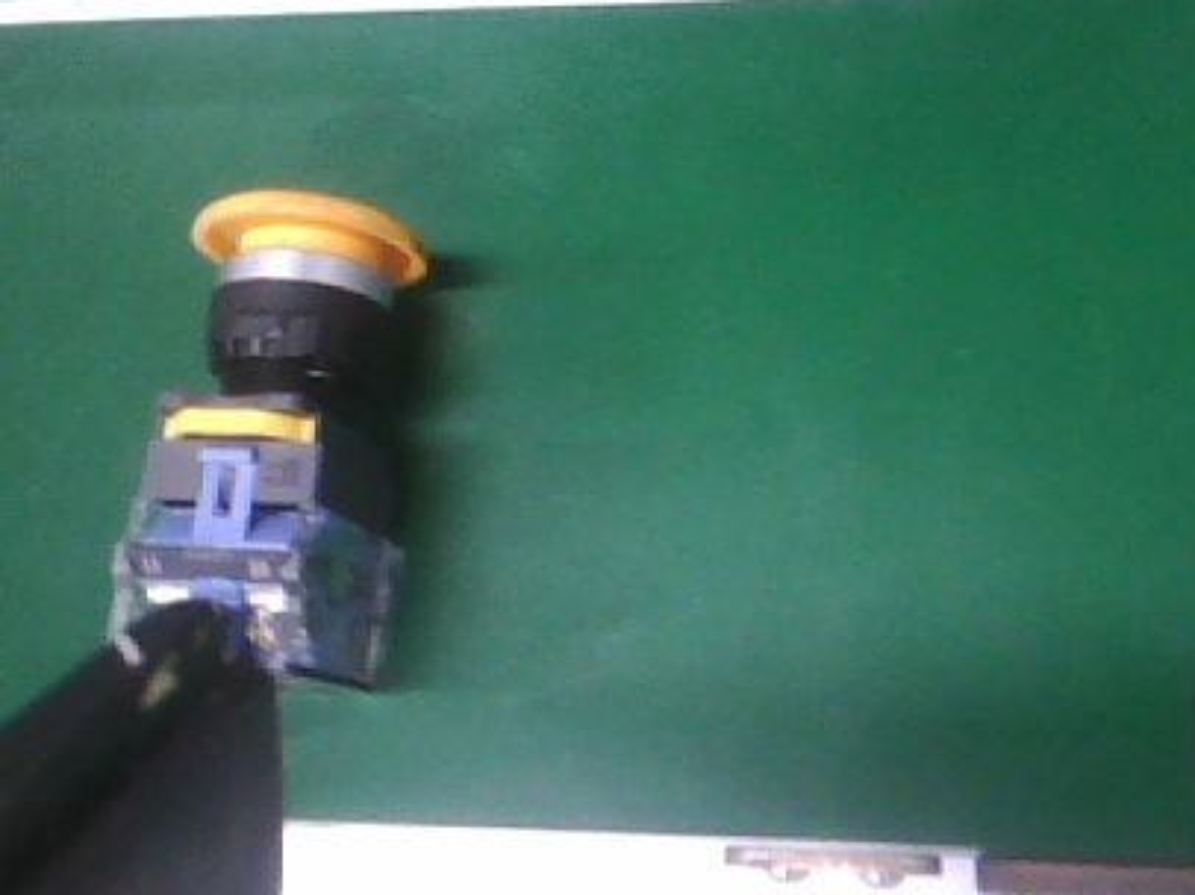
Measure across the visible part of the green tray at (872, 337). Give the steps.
True span ≈ 14.5 cm
Edges: (584, 11), (627, 825)
Span in the image = sqrt((627 - 584)^2 + (825 - 11)^2) = 815 px
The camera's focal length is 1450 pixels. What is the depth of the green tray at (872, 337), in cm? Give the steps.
Depth = focal length * true span / span in the image = 1450 * 14.5 / 815 = 25.8 cm
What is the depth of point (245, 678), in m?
0.112
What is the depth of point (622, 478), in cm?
24.6
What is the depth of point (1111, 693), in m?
0.225
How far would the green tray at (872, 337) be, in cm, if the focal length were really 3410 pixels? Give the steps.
Depth = focal length * true span / span in the image = 3410 * 14.5 / 815 = 60.7 cm
